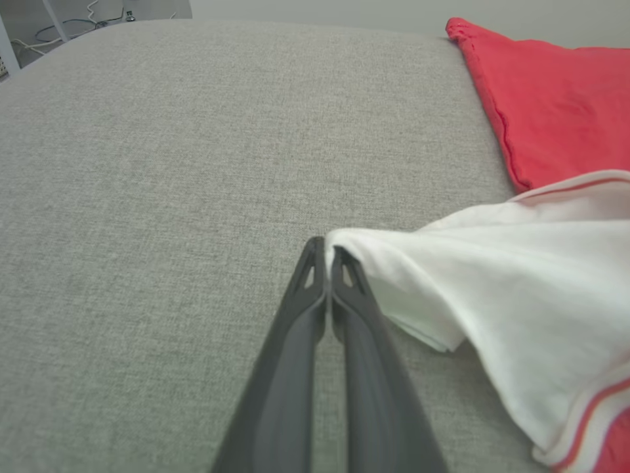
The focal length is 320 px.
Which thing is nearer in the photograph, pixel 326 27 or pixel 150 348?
pixel 150 348

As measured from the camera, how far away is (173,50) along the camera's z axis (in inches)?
10.68

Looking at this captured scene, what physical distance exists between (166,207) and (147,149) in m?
0.05

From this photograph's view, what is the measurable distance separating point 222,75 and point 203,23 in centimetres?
13.8

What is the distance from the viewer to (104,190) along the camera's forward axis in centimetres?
16.6

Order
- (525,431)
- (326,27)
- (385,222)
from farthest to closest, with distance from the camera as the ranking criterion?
1. (326,27)
2. (385,222)
3. (525,431)

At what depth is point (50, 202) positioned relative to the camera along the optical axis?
161 mm

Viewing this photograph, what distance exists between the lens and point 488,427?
11.2 cm

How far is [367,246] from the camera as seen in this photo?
9.9 cm

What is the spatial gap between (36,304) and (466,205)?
7.91 inches

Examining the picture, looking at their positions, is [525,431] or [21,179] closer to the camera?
[525,431]

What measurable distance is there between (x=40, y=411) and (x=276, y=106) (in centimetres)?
19.5

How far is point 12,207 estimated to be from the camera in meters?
0.16

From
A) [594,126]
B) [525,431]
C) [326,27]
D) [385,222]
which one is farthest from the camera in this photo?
[326,27]

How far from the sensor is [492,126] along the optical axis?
200 millimetres

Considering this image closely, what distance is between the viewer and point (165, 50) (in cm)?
27.2

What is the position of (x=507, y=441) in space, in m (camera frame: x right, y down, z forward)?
(0.067, 0.071, 0.110)

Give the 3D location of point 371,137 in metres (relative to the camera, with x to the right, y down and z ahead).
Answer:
(0.034, -0.060, 0.192)

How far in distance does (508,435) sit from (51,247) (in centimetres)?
20.4

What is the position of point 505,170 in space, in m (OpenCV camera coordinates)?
(0.108, -0.037, 0.178)

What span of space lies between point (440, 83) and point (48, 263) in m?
0.27

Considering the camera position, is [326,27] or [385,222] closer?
[385,222]

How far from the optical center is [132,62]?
257mm
